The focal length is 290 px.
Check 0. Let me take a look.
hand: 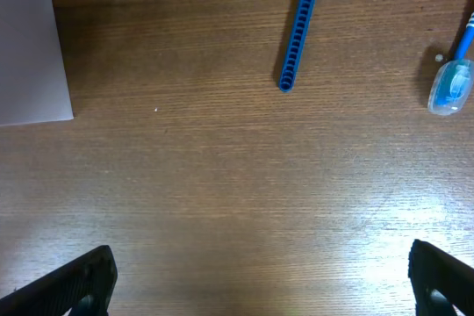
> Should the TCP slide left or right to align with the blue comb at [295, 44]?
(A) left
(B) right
B
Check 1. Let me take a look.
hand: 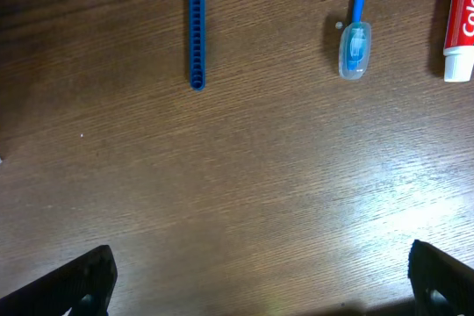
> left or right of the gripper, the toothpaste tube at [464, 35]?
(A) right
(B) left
A
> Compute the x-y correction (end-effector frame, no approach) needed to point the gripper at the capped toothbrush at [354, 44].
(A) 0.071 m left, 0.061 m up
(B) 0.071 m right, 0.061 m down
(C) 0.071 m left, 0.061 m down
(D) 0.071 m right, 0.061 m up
D
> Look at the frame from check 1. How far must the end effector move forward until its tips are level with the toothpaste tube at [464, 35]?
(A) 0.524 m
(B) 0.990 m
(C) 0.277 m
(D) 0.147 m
D
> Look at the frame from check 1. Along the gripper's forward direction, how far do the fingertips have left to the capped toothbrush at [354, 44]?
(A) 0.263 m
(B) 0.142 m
B
